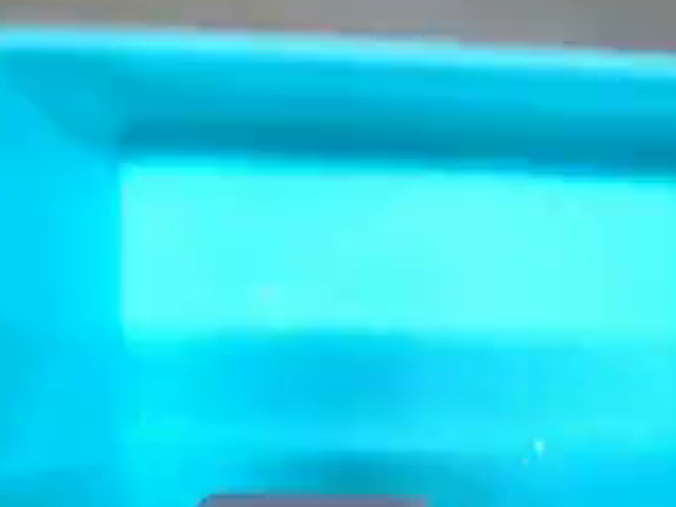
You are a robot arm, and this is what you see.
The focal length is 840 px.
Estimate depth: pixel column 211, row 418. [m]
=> 0.295
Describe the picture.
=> A blurry close-up of a bright cyan container with a grey surface beyond its rim and the edge of something greyish-purple at the bottom of the frame.
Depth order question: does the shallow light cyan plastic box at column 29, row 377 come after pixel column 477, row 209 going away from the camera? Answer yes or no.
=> no
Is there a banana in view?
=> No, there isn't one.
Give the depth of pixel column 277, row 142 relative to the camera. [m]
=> 0.286
